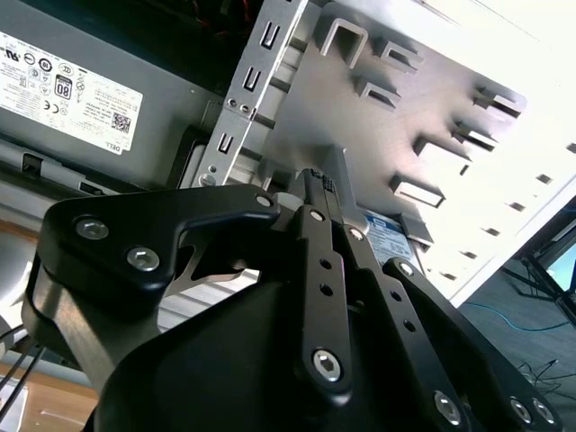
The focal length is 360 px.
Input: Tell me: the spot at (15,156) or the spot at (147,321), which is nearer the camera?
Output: Looks like the spot at (147,321).
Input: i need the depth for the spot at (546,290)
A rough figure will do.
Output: Depth: 119 cm.
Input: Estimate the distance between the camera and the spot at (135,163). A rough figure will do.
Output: Looks like 22 cm.
